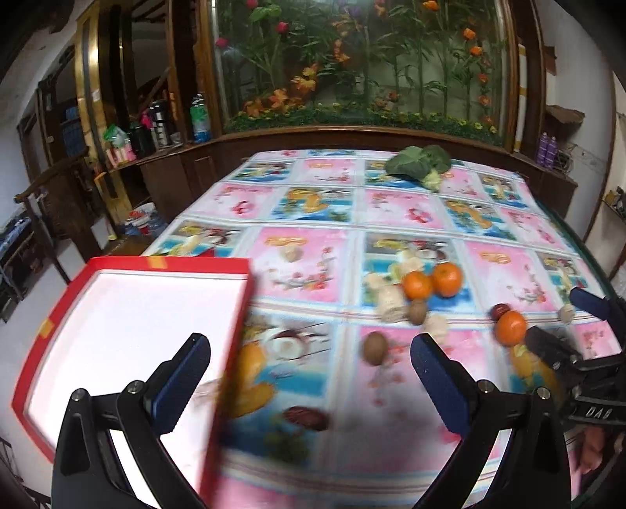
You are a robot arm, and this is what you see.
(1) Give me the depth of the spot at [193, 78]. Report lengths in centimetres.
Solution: 108
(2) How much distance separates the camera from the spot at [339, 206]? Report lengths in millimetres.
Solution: 369
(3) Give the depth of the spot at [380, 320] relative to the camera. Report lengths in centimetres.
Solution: 20
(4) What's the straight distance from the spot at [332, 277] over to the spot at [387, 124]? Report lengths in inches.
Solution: 47
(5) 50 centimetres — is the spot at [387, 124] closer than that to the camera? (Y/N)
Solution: N
